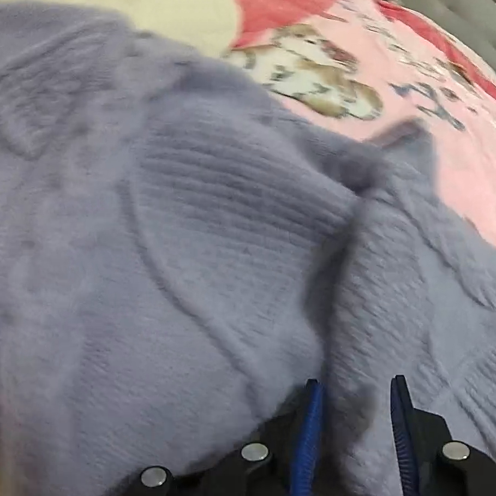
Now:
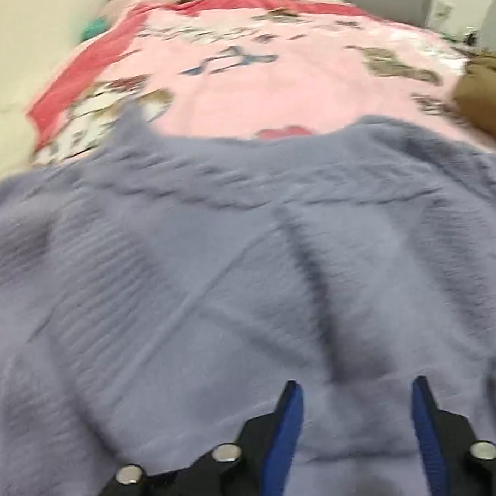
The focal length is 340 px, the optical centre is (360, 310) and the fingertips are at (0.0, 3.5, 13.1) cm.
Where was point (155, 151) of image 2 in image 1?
[443, 210]
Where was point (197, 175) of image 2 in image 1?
[466, 257]
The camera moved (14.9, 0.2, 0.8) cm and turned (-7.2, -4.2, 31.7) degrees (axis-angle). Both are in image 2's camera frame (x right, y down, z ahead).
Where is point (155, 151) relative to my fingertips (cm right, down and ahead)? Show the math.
Match in image 1: (443, 210)
Lens distortion: too large to triangulate
Estimated depth ≈ 17.6 cm
Right of the camera ≈ -13.5 cm
Down from the camera ≈ -10.4 cm
Offset = (right, down, depth) − fingertips = (-13.5, -10.4, 17.6) − (0.0, 3.5, 13.1) = (-13.5, -13.9, 4.5) cm
Would closing now pinch that exact spot? no
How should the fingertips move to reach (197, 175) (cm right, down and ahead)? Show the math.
Match in image 1: (466, 257)
Lens distortion: too large to triangulate
Estimated depth ≈ 19.6 cm
Right of the camera ≈ -11.0 cm
Down from the camera ≈ -9.1 cm
Offset = (right, down, depth) − fingertips = (-11.0, -9.1, 19.6) − (0.0, 3.5, 13.1) = (-11.0, -12.6, 6.5) cm
Would closing now pinch that exact spot? no
